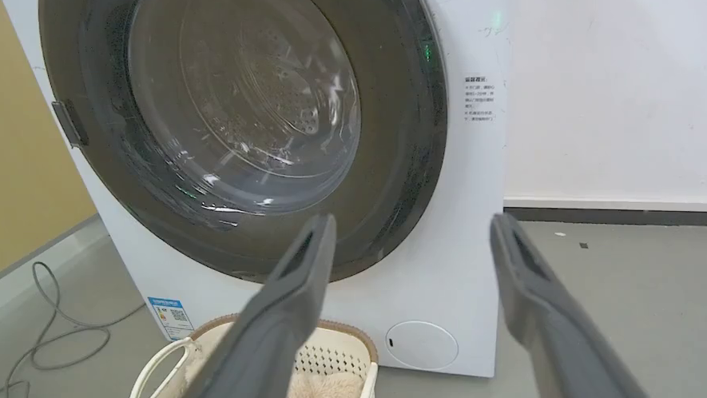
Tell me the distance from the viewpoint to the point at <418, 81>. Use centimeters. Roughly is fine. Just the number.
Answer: 36
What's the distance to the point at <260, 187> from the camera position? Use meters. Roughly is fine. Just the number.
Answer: 0.59
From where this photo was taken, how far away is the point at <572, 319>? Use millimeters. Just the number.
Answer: 72
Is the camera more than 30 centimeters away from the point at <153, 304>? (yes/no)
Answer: Yes.
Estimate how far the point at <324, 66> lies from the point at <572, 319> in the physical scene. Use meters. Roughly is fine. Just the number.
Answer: 0.44
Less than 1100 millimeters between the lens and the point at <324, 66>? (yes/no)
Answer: Yes.
